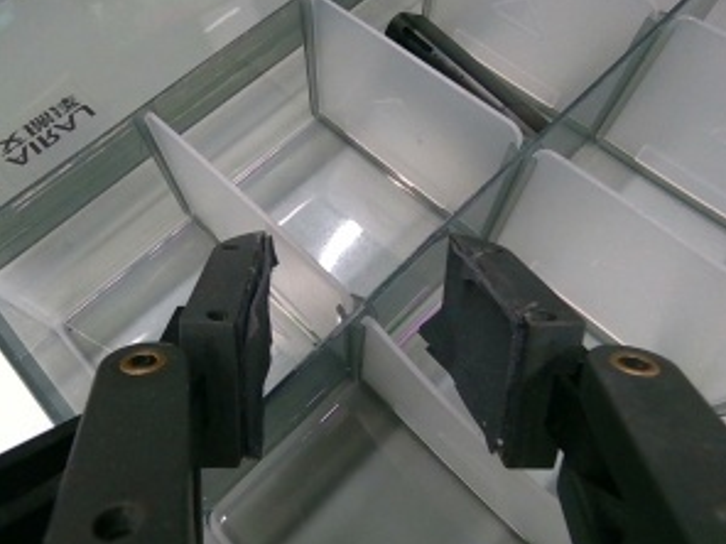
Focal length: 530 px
[request] Could you figure out which of the point at 285,452 and the point at 425,187 is farther away?
[reply] point at 425,187
[request] Give me the direct distance from the point at 285,305 to the point at 413,312. Report lengths in m. Roughly is fine.
[reply] 0.03
[request] Determine whether the point at 239,162 or the point at 413,312 is closer to the camera.
[reply] point at 413,312
[request] Which sits further from the lens, the point at 285,305 or the point at 484,35?
[reply] point at 484,35
